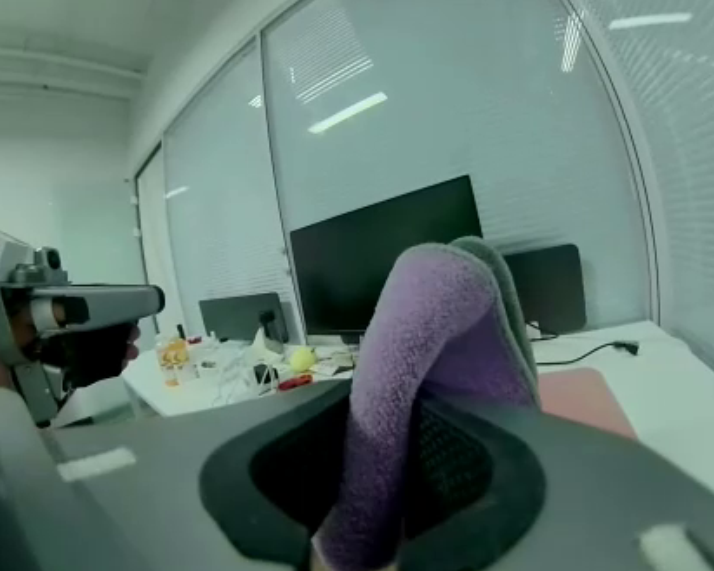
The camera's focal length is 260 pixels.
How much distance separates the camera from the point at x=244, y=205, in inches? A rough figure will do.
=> Roughly 51 in.
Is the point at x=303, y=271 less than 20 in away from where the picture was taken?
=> No.
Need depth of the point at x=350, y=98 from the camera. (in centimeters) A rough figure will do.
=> Roughly 87 cm.
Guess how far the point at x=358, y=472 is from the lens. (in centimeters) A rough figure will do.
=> Roughly 9 cm.
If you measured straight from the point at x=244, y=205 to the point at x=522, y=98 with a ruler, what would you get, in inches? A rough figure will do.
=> Roughly 52 in.
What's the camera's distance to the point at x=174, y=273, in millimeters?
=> Roughly 1962 mm.
